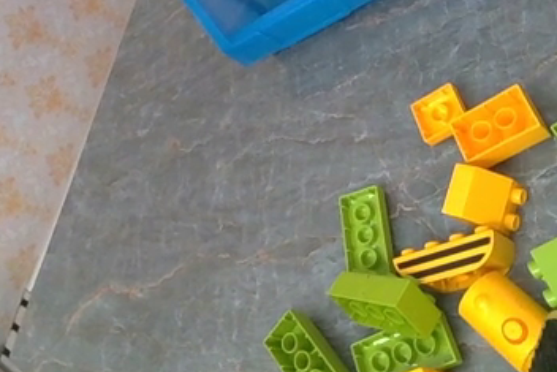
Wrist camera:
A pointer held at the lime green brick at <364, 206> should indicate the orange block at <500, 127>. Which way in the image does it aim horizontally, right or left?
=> right
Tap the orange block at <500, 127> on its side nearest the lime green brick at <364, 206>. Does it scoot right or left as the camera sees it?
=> right
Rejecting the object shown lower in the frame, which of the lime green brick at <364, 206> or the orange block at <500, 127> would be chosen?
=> the orange block
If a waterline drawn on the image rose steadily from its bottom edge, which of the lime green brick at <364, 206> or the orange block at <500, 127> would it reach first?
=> the lime green brick
